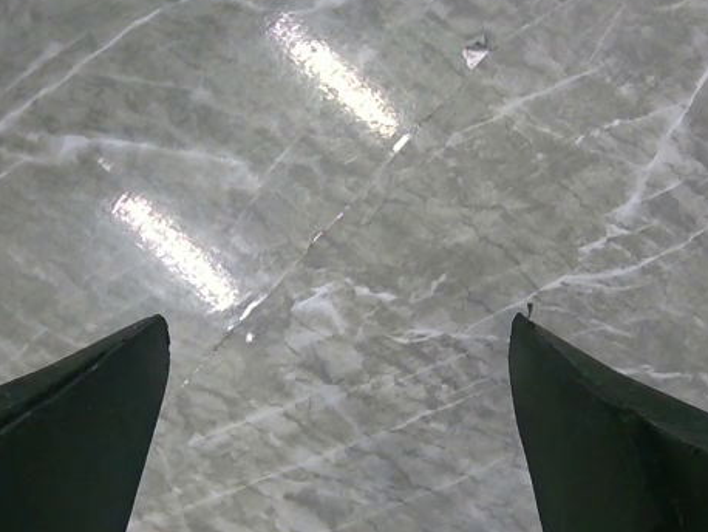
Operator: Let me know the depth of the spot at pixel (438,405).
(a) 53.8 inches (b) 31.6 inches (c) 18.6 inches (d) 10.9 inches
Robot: (d)
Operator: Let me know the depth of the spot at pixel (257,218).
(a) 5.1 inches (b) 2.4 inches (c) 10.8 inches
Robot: (c)
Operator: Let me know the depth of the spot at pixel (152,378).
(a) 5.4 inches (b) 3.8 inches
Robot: (a)
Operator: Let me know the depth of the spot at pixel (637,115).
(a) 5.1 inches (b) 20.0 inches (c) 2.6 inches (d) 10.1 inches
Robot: (d)
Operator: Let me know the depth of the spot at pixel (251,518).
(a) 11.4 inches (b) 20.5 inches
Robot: (a)
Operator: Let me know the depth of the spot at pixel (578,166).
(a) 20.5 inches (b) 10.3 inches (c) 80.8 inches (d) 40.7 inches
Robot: (b)
